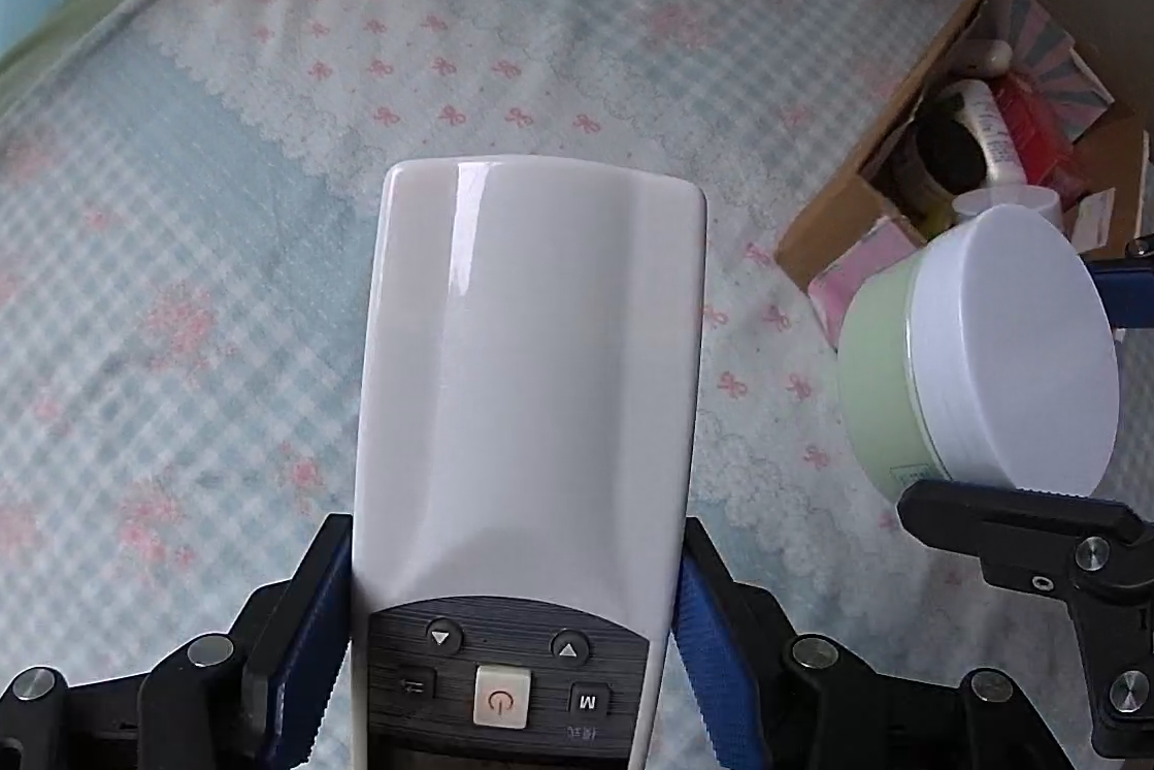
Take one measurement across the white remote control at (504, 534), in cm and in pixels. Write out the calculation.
Physical size: about 5.6 cm
Edge pixels: (354, 522), (681, 550)
Apparent size = sqrt((681 - 354)^2 + (550 - 522)^2) = 328 px
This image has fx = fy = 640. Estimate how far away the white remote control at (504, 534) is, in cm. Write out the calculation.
Distance from the camera = focal length * physical size / apparent size = 640 * 5.6 / 328 = 10.9 cm
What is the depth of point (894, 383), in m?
0.120
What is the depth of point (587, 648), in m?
0.101
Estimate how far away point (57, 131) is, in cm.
33.8
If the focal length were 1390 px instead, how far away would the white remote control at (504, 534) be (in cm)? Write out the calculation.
Distance from the camera = focal length * physical size / apparent size = 1390 * 5.6 / 328 = 23.7 cm
